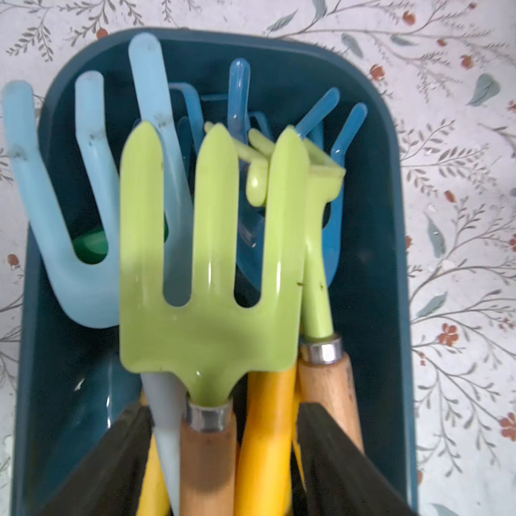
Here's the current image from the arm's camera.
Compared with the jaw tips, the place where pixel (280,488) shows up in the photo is lower.
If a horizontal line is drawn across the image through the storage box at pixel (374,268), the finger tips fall below it.
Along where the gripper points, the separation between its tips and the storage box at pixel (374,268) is 7 cm.
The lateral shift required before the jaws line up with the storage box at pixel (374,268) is 7 cm to the right.
